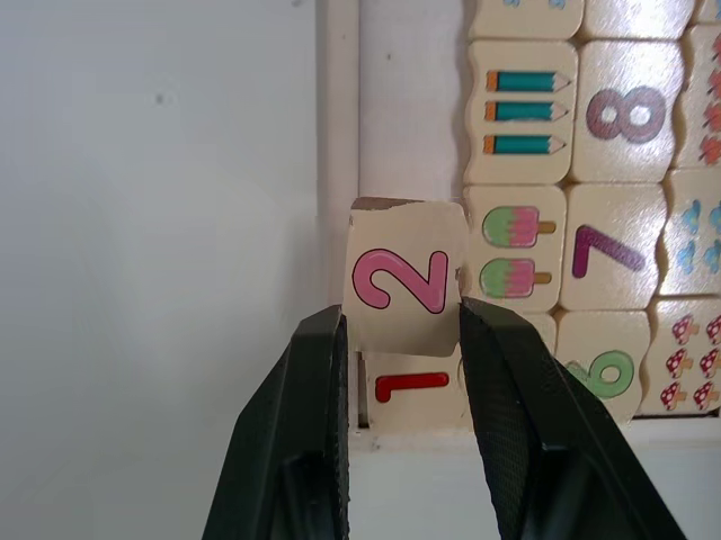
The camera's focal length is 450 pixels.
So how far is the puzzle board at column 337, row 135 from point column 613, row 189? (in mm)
76 millimeters or so.

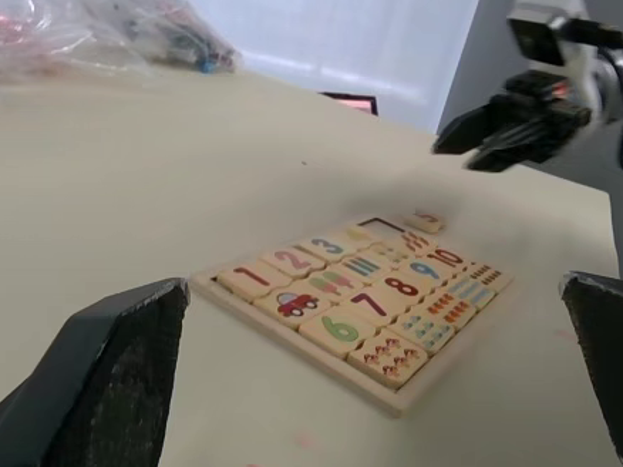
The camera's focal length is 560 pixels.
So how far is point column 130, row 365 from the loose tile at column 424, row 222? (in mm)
398 millimeters or so.

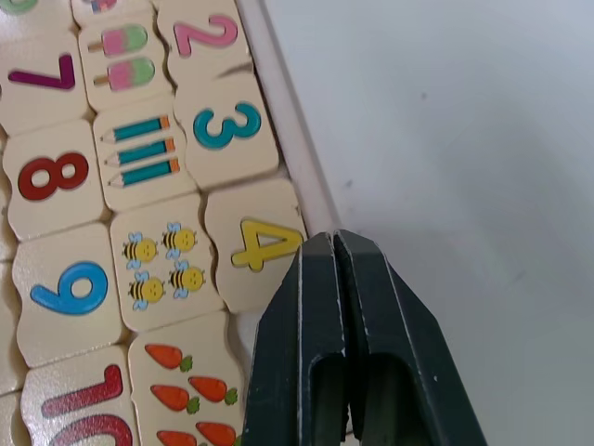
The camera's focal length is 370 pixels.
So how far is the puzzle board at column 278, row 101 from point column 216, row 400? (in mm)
91 millimeters or so.

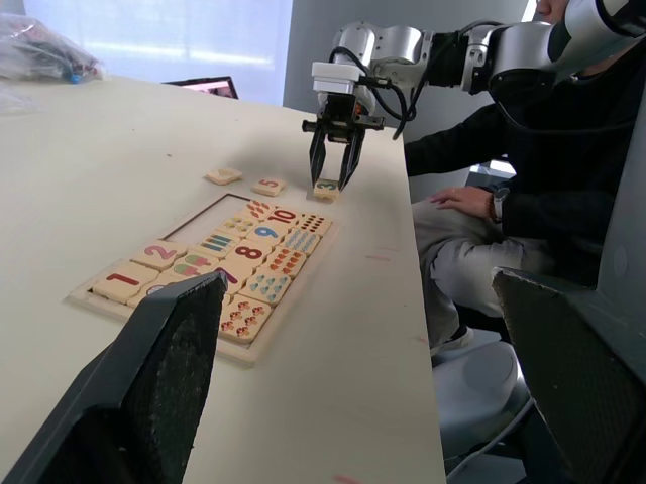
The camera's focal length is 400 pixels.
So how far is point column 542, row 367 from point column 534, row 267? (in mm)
882 millimeters or so.

